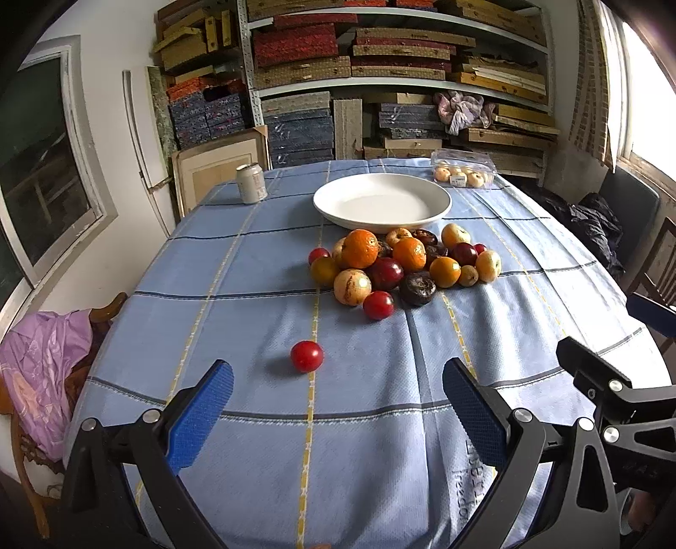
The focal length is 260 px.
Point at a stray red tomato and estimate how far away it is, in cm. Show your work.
Pixel: (306, 353)
Endpoints: (299, 341), (314, 370)
Apparent span = √((314 − 299)² + (370 − 341)²) = 33 px
Physical span ≈ 3.0 cm
Depth = focal length × physical span / apparent span = 260 × 3.0 / 33 = 23.6 cm
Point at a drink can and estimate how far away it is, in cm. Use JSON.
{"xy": [249, 174], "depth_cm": 51.9}
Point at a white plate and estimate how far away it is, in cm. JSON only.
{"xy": [376, 202], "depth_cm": 49.3}
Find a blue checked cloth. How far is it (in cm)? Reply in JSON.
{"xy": [395, 473], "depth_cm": 16.2}
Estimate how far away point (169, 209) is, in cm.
138.7
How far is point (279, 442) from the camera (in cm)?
19.0
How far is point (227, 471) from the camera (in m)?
0.17
